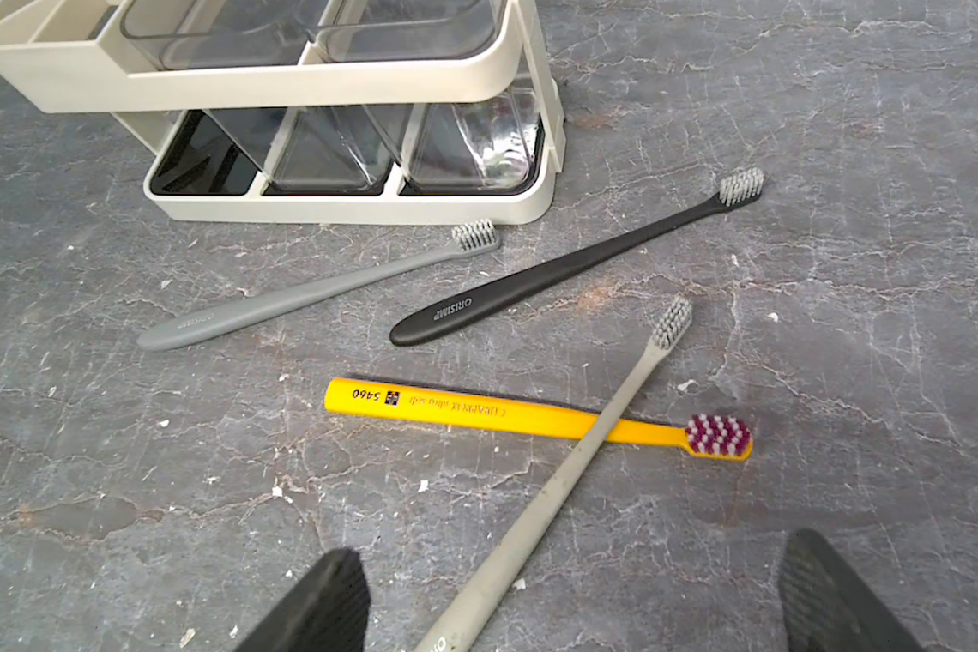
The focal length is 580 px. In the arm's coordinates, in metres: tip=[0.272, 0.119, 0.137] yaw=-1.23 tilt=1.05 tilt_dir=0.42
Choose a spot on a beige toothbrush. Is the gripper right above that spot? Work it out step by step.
Beige toothbrush: pixel (552, 504)
Spot straight below the gripper: (618, 634)
Error right in the image: about -0.022 m
Error up in the image: about 0.039 m
Image right, in the arm's axes = (cos(yaw), sin(yaw)) = (cos(-1.23), sin(-1.23)) = (0.334, -0.942)
Image up, in the arm's axes = (-sin(yaw), cos(yaw)) = (0.942, 0.334)
Move = error right * image right + error up * image up = -0.022 * (0.334, -0.942) + 0.039 * (0.942, 0.334) = (0.029, 0.034) m
New position = tip + move = (0.272, 0.119) + (0.029, 0.034) = (0.301, 0.153) m
Distance to move = sqrt(0.029^2 + 0.034^2) = 0.045 m
Lined up (within 0.02 m)? 0.045 >= 0.02, so no
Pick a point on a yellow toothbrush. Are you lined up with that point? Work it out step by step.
Yellow toothbrush: pixel (467, 412)
Spot straight below the gripper: (618, 634)
Error right in the image: about -0.059 m
Error up in the image: about 0.074 m
Image right, in the arm's axes = (cos(yaw), sin(yaw)) = (cos(-1.23), sin(-1.23)) = (0.334, -0.942)
Image up, in the arm's axes = (-sin(yaw), cos(yaw)) = (0.942, 0.334)
Move = error right * image right + error up * image up = -0.059 * (0.334, -0.942) + 0.074 * (0.942, 0.334) = (0.050, 0.080) m
New position = tip + move = (0.272, 0.119) + (0.050, 0.080) = (0.322, 0.199) m
Distance to move = sqrt(0.050^2 + 0.080^2) = 0.094 m
Lined up (within 0.02 m)? 0.094 >= 0.02, so no
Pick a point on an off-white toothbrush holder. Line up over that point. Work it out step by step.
Off-white toothbrush holder: pixel (287, 75)
Spot straight below the gripper: (618, 634)
Error right in the image: about -0.113 m
Error up in the image: about 0.171 m
Image right, in the arm's axes = (cos(yaw), sin(yaw)) = (cos(-1.23), sin(-1.23)) = (0.334, -0.942)
Image up, in the arm's axes = (-sin(yaw), cos(yaw)) = (0.942, 0.334)
Move = error right * image right + error up * image up = -0.113 * (0.334, -0.942) + 0.171 * (0.942, 0.334) = (0.123, 0.164) m
New position = tip + move = (0.272, 0.119) + (0.123, 0.164) = (0.395, 0.283) m
Distance to move = sqrt(0.123^2 + 0.164^2) = 0.205 m
Already lined up (within 0.02 m)? 0.205 >= 0.02, so no
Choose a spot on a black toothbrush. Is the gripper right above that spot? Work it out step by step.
Black toothbrush: pixel (573, 267)
Spot straight below the gripper: (618, 634)
Error right in the image: about -0.014 m
Error up in the image: about 0.139 m
Image right, in the arm's axes = (cos(yaw), sin(yaw)) = (cos(-1.23), sin(-1.23)) = (0.334, -0.942)
Image up, in the arm's axes = (-sin(yaw), cos(yaw)) = (0.942, 0.334)
Move = error right * image right + error up * image up = -0.014 * (0.334, -0.942) + 0.139 * (0.942, 0.334) = (0.126, 0.060) m
New position = tip + move = (0.272, 0.119) + (0.126, 0.060) = (0.398, 0.179) m
Distance to move = sqrt(0.126^2 + 0.060^2) = 0.140 m
Lined up (within 0.02 m)? 0.140 >= 0.02, so no
